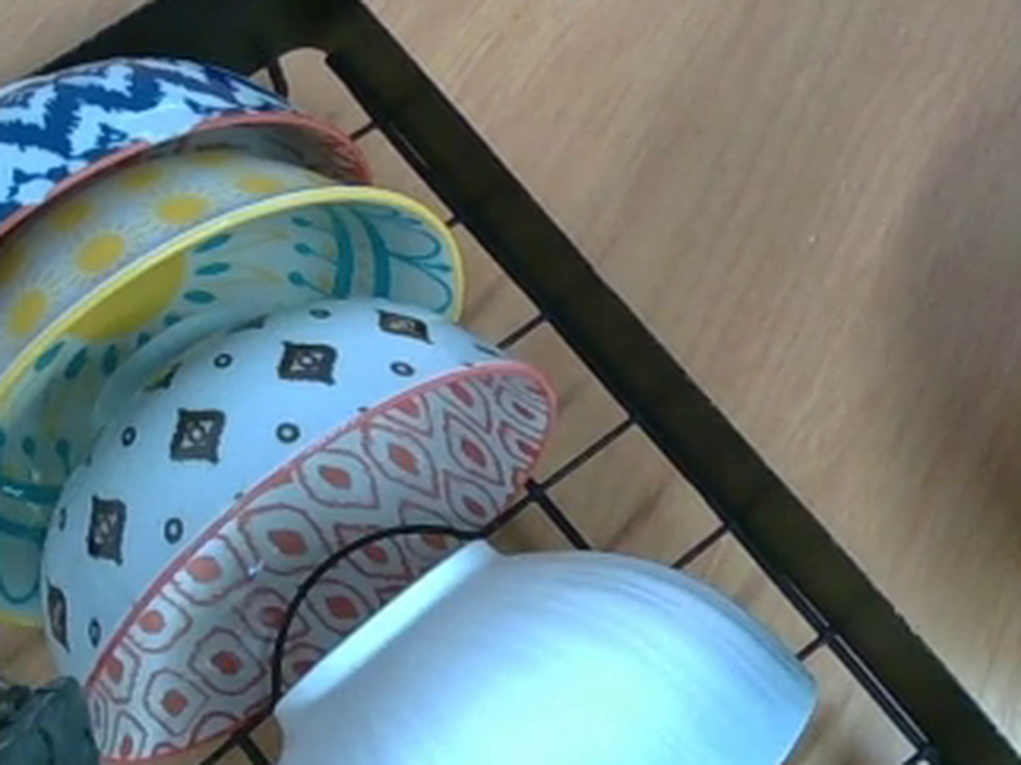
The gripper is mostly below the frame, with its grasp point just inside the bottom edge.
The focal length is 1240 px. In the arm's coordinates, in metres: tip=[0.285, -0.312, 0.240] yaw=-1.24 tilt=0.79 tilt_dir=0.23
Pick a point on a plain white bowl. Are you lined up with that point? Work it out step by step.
Plain white bowl: at (548, 728)
Going straight down, the gripper lands at: (511, 753)
Offset right in the image ~ 0.007 m
Offset up in the image ~ 0.004 m
Image right, in the arm's axes = (cos(yaw), sin(yaw)) = (cos(-1.24), sin(-1.24)) = (0.325, -0.946)
Image up, in the arm's axes = (-sin(yaw), cos(yaw)) = (0.946, 0.325)
Move = offset right * image right + offset up * image up = 0.007 * (0.325, -0.946) + 0.004 * (0.946, 0.325) = (0.006, -0.005) m
Target = tip + move = (0.285, -0.312) + (0.006, -0.005) = (0.291, -0.317) m
Distance to move = sqrt(0.006**2 + (-0.005)**2) = 0.008 m
Lined up (within 0.02 m)? 0.008 < 0.02, so yes
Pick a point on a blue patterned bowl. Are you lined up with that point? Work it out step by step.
Blue patterned bowl: at (42, 134)
Going straight down, the gripper lands at: (511, 753)
Offset right in the image ~ -0.089 m
Offset up in the image ~ 0.105 m
Image right, in the arm's axes = (cos(yaw), sin(yaw)) = (cos(-1.24), sin(-1.24)) = (0.325, -0.946)
Image up, in the arm's axes = (-sin(yaw), cos(yaw)) = (0.946, 0.325)
Move = offset right * image right + offset up * image up = -0.089 * (0.325, -0.946) + 0.105 * (0.946, 0.325) = (0.070, 0.118) m
Target = tip + move = (0.285, -0.312) + (0.070, 0.118) = (0.355, -0.194) m
Distance to move = sqrt(0.070**2 + 0.118**2) = 0.137 m
Lined up (within 0.02 m)? 0.137 >= 0.02, so no
